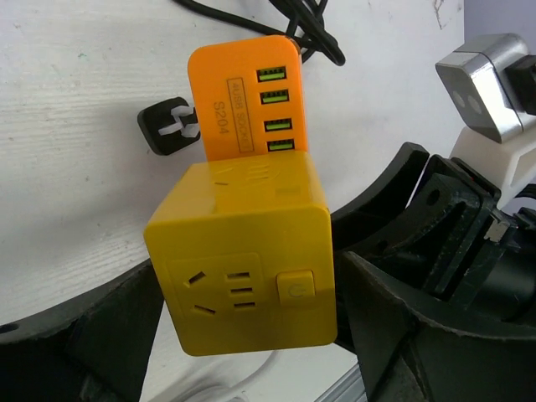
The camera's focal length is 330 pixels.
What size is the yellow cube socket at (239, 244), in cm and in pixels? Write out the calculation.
Real size ≈ 7.8 cm
Opposite edges: (231, 159), (249, 351)
Apparent size = sqrt((249 - 231)^2 + (351 - 159)^2) = 193 px
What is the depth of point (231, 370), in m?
0.294
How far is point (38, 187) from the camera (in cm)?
19.4
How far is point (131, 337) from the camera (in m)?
0.108
